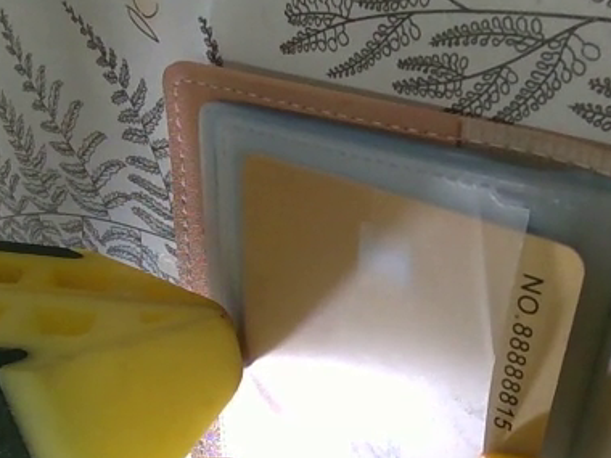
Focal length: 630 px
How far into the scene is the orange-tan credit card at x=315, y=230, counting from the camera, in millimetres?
100 mm
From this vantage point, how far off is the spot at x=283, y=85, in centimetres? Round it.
11 cm
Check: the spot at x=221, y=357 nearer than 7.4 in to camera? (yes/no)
yes
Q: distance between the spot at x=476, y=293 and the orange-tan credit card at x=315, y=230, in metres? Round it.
0.03 m
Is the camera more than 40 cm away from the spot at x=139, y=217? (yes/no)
no
